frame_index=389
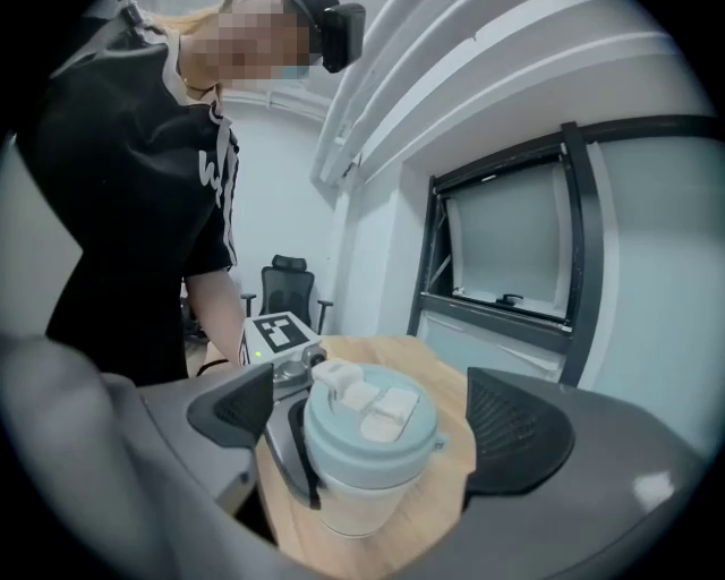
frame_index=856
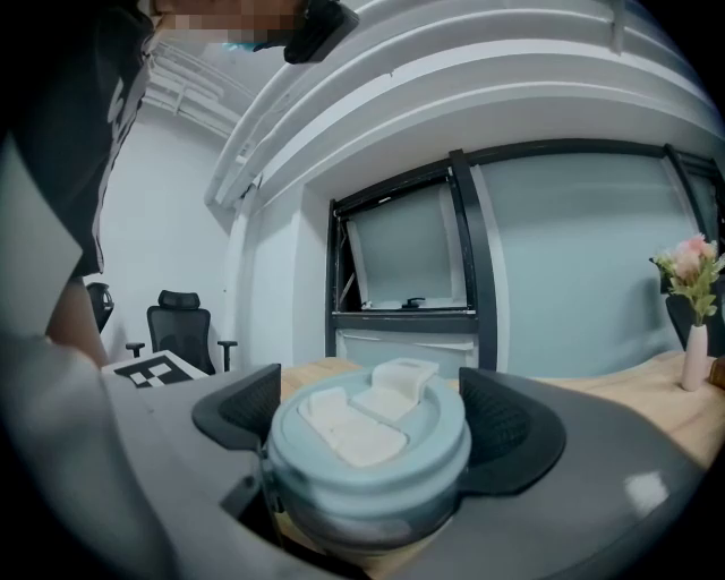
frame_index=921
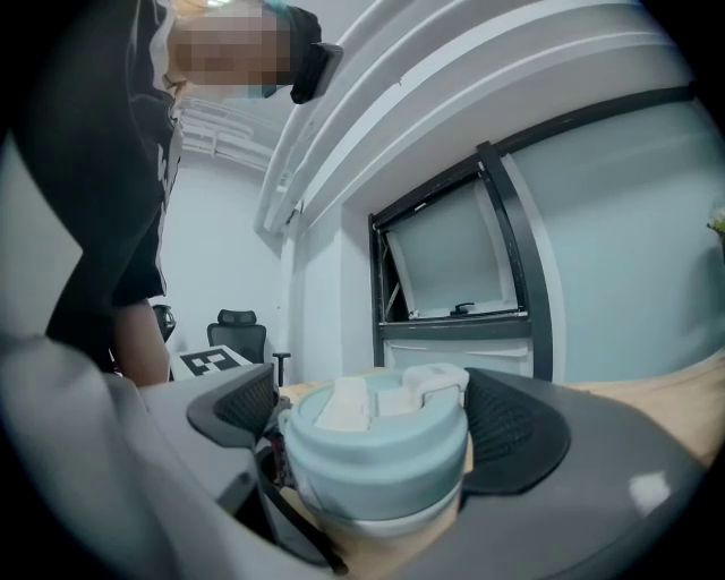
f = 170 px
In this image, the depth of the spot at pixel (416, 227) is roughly 1.18 meters.
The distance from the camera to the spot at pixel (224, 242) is 1.51 meters.
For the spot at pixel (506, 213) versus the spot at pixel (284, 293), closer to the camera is the spot at pixel (506, 213).
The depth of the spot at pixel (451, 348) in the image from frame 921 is 0.82 meters.
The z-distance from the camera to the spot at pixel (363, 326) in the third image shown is 1.13 meters.
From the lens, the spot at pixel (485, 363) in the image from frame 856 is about 0.60 meters away.
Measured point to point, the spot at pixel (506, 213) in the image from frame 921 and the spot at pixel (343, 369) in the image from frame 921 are 1.18 meters apart.
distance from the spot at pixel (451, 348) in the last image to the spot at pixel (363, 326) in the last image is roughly 0.56 meters
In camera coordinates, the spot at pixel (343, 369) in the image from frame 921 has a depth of 0.97 meters.
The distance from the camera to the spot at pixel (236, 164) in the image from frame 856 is 1.07 meters.
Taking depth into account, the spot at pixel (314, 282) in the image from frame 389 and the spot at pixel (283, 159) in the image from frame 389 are 1.52 meters apart.
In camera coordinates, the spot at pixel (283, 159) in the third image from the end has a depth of 1.60 meters.
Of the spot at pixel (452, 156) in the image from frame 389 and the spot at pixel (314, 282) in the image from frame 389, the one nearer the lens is the spot at pixel (452, 156) in the image from frame 389.
